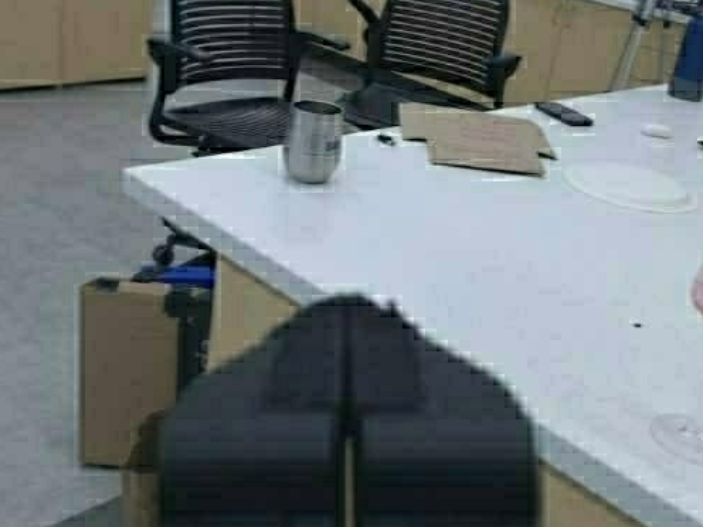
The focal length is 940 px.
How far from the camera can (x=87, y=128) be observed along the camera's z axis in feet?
12.995

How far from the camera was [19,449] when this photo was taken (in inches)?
78.84

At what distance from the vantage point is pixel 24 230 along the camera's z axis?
2.975 meters

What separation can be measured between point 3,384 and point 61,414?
18.3 cm

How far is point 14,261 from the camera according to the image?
2.777 metres

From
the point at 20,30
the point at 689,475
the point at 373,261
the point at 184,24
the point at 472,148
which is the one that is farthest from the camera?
the point at 20,30

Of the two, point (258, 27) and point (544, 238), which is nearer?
point (544, 238)

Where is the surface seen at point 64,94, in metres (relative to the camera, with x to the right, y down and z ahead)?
(-1.314, -0.777, 4.350)

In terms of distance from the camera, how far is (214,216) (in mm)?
1161

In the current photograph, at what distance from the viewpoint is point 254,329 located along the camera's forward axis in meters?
1.145

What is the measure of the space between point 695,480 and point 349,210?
603 millimetres

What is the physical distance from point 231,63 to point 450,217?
1.350 metres

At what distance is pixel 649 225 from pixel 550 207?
141 mm

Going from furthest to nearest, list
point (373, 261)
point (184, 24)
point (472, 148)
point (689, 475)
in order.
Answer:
point (184, 24) → point (472, 148) → point (373, 261) → point (689, 475)

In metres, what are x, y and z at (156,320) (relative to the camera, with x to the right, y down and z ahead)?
(-0.394, 0.116, 1.906)

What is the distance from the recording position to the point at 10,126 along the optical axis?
383.3 cm

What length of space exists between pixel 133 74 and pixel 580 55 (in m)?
2.148

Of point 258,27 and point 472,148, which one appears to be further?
point 258,27

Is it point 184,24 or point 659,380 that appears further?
point 184,24

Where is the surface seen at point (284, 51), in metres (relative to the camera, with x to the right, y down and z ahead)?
(-0.181, -0.572, 2.557)

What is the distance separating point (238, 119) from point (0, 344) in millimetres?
832

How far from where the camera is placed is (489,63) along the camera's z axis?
8.822 ft

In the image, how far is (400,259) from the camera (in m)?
1.116
